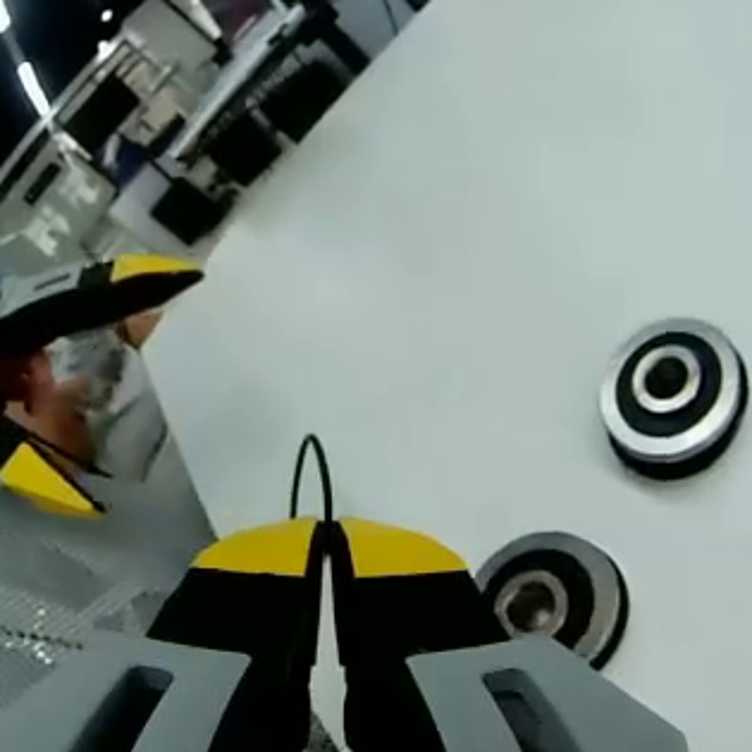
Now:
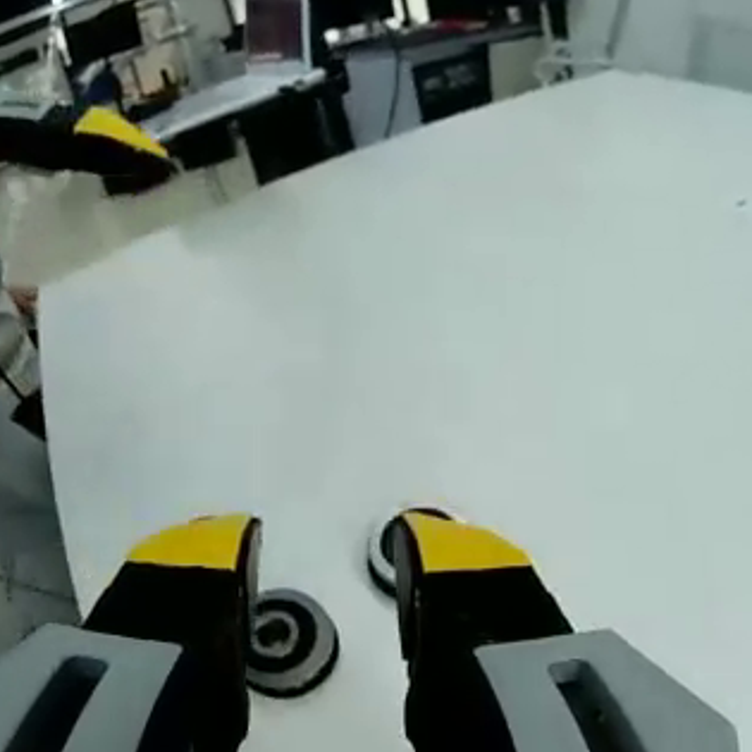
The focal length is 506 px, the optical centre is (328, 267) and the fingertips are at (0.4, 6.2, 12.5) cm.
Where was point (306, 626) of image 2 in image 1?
[570, 579]
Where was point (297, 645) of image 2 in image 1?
[566, 612]
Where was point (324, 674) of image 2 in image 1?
[617, 633]
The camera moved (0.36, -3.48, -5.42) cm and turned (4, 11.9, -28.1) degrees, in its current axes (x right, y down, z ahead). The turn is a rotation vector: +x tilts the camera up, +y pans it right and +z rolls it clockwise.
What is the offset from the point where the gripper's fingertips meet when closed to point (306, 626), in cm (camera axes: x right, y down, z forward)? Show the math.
Match in image 1: (570, 579)
Lens distortion: too large to triangulate
Depth by eye ≈ 14.7 cm
Right of the camera ≈ -0.8 cm
Down from the camera ≈ 12.8 cm
From the fingertips = (right, down, depth) - fingertips = (-0.8, 12.8, 14.7) - (0.4, 6.2, 12.5) = (-1.2, 6.6, 2.2) cm
If I closed now, would that point be between the fingertips? no
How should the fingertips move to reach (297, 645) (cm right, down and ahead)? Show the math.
Match in image 1: (566, 612)
Lens distortion: too large to triangulate
Depth by eye ≈ 14.0 cm
Right of the camera ≈ -1.1 cm
Down from the camera ≈ 13.2 cm
From the fingertips = (right, down, depth) - fingertips = (-1.1, 13.2, 14.0) - (0.4, 6.2, 12.5) = (-1.5, 7.0, 1.5) cm
If I closed now, would that point be between the fingertips? no
